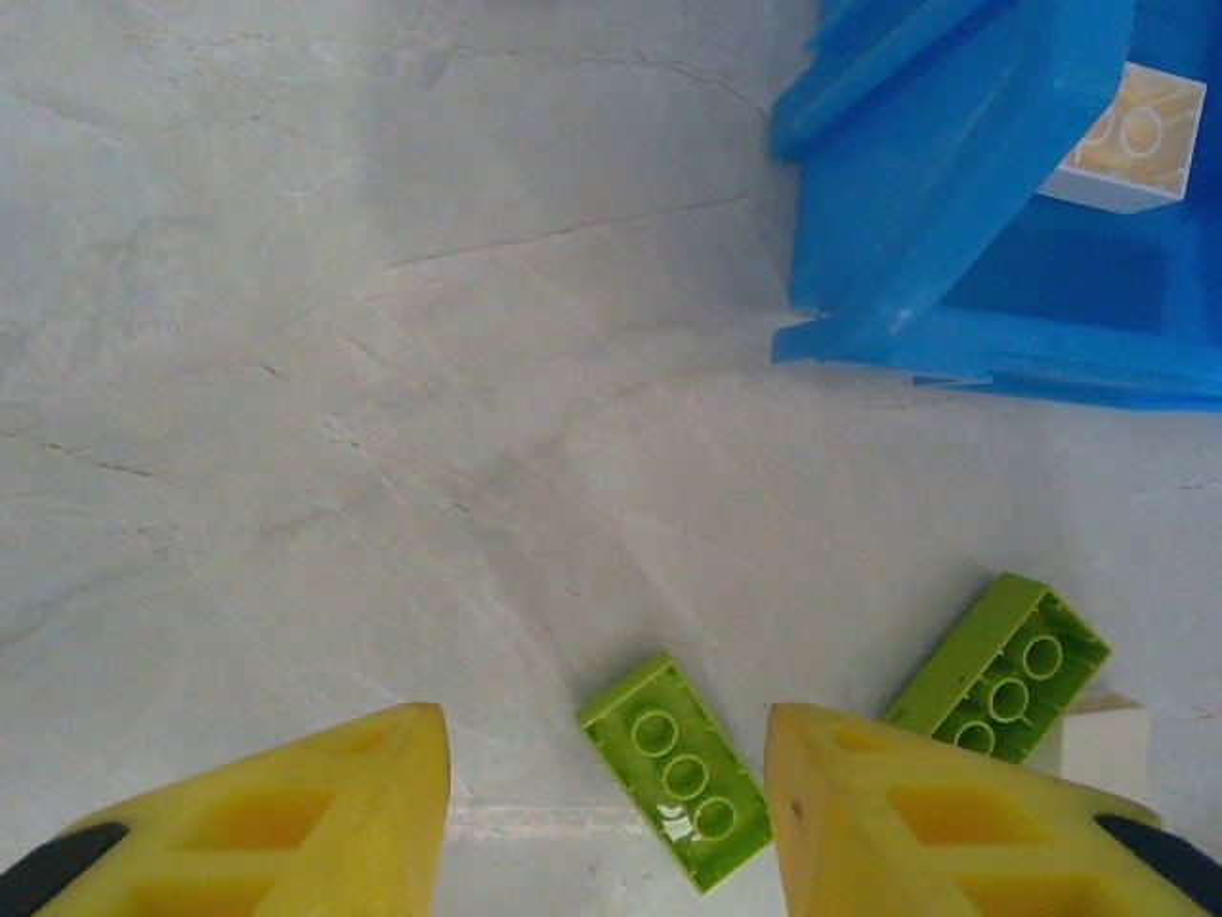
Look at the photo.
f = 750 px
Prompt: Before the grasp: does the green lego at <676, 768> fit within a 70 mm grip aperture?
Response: yes

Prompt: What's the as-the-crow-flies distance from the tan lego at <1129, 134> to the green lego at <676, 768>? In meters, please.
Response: 0.214 m

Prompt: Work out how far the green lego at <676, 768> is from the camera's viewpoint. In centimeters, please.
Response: 20.8 cm

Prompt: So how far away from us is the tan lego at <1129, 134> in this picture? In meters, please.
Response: 0.203 m

